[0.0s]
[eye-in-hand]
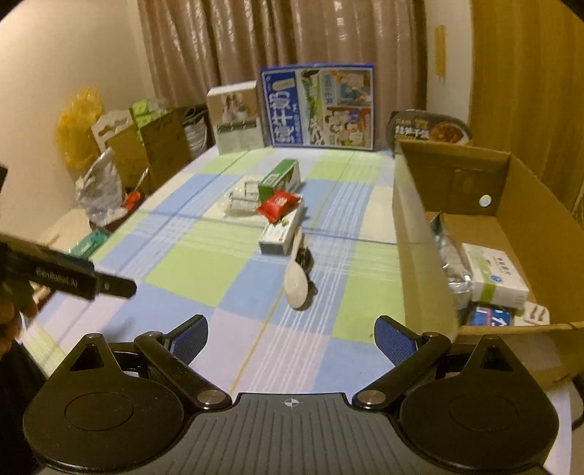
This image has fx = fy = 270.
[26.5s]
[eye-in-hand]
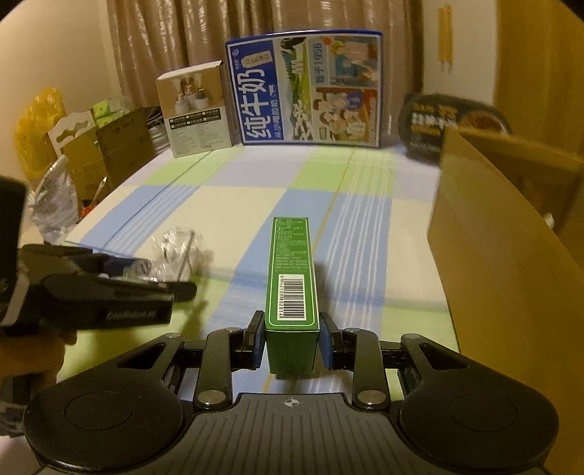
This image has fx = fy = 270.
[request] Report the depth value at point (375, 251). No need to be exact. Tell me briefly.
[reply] The camera is 266 mm from point (375, 251).
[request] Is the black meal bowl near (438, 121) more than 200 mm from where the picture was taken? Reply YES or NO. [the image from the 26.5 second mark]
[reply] YES
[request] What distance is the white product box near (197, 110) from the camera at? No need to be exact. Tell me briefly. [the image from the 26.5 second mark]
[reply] Close to 458 mm.
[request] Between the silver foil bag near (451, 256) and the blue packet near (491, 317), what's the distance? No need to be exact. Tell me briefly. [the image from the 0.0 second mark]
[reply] Straight line: 82 mm.
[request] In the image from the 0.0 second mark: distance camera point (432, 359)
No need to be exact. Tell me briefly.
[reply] About 71 mm.
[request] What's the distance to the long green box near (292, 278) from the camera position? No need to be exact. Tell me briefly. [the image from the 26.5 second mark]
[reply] Maybe 136 mm.
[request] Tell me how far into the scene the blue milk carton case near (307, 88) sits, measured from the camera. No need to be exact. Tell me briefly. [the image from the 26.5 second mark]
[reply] Estimated at 412 mm.
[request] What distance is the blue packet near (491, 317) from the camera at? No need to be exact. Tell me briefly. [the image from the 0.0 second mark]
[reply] That's 225 mm.
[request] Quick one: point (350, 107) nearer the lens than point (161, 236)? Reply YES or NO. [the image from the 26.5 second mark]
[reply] NO
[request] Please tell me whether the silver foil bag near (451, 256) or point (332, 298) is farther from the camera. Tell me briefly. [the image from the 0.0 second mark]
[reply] Looks like point (332, 298).
